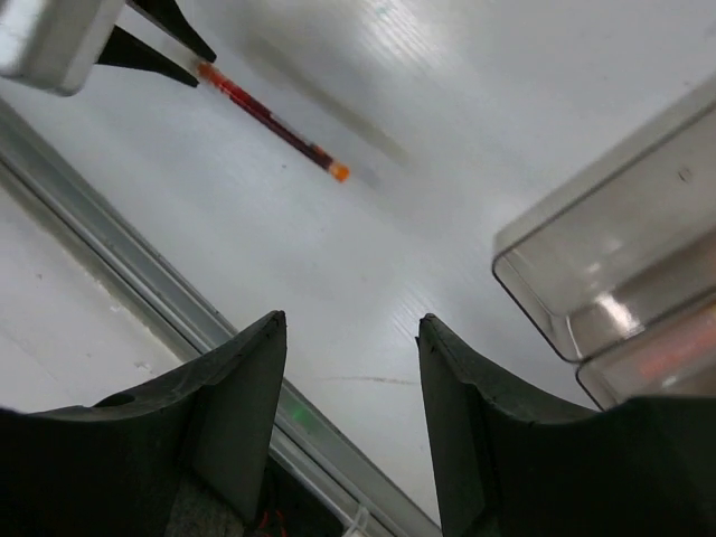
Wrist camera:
Depth of point 490,471 from the viewer, in cm? Close to 6.1 centimeters.
How far away does point 217,417 sit from the point where this was shot, in cm? 8.4 centimeters from the camera.
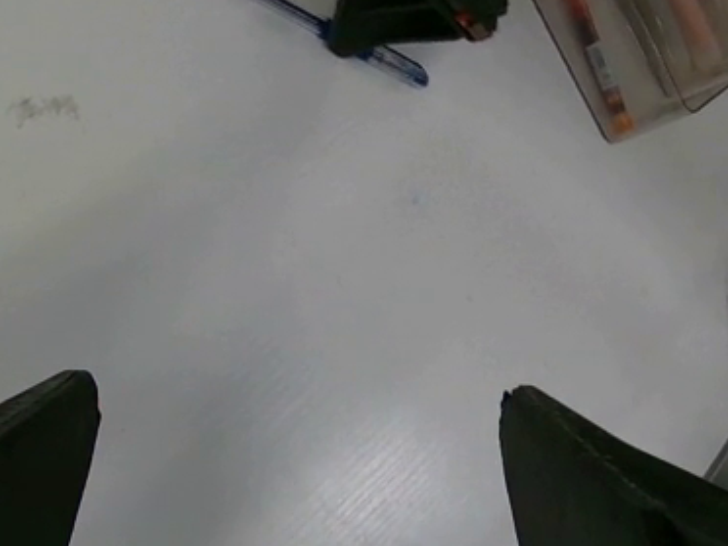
Depth of point 658,214 from the viewer, in cm? Close to 51.6 centimeters.
How far away does point 458,523 sit from the point where this was shot, in cm? 38.7 centimeters from the camera.
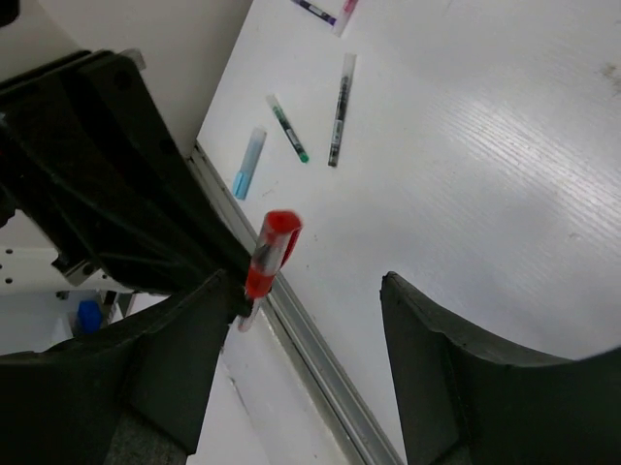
Depth of point 91,355 from the viewer, in cm? Close to 6.8 centimeters.
How far away does point 121,358 sit from the point where this was shot, in cm? 7.1 centimeters from the camera.
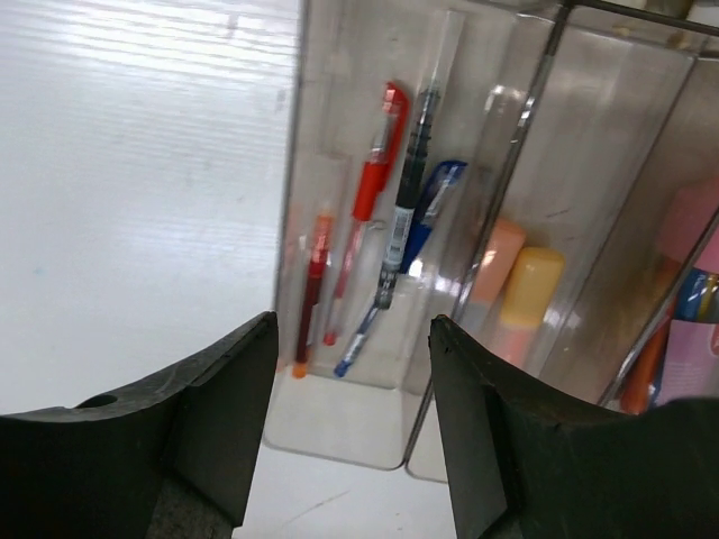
Depth of point 685,215 from the viewer, in cm? Close to 19.7 centimeters.
How far away does point 194,494 sit from the point where this was shot, in cm? 8.1 centimeters from the camera.
